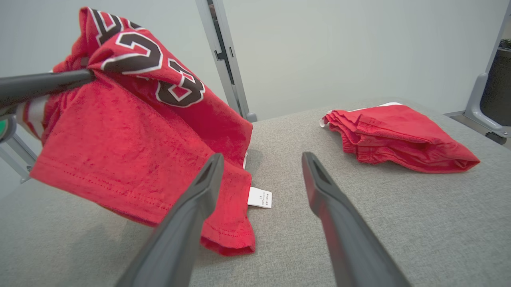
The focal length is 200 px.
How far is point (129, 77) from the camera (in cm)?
18.4
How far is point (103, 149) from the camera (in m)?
0.154
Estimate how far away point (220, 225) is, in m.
0.216
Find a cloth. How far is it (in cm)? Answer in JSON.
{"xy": [132, 130], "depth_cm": 17.1}
